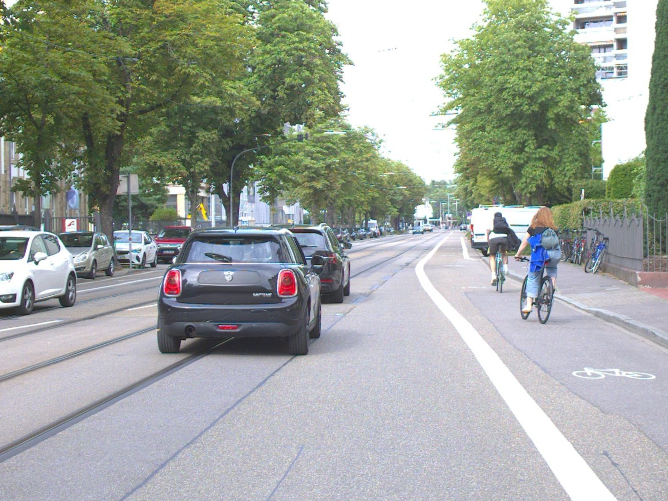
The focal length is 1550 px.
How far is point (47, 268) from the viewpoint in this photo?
2677cm

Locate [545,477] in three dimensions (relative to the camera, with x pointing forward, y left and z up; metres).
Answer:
(9.50, -1.29, -1.38)

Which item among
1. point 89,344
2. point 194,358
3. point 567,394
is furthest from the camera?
point 89,344

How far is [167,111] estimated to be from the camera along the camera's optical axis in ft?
195

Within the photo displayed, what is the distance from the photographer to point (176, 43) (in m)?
51.3

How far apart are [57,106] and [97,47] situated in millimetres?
5919

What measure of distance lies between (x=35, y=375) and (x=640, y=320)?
1030 centimetres

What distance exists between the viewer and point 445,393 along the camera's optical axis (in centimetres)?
1372

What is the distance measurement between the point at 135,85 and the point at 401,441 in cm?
4380

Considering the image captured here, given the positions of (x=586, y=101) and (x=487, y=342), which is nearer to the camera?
(x=487, y=342)

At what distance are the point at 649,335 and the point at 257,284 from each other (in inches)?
259

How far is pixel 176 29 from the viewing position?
51.8 m

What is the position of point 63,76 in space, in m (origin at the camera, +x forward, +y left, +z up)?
(44.95, 7.85, 5.01)

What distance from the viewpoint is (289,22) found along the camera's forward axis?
7841cm

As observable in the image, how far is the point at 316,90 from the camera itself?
79.2 metres

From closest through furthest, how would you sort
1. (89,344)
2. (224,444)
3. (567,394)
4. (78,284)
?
(224,444)
(567,394)
(89,344)
(78,284)

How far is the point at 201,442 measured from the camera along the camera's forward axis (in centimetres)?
1064

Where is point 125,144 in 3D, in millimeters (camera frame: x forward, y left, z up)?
(54600, 7367, 3715)

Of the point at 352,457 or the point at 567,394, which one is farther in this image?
the point at 567,394

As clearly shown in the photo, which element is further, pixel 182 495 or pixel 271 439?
pixel 271 439

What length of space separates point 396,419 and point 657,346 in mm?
8180

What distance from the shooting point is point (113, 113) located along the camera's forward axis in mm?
47426

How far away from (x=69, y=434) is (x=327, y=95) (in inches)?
2686
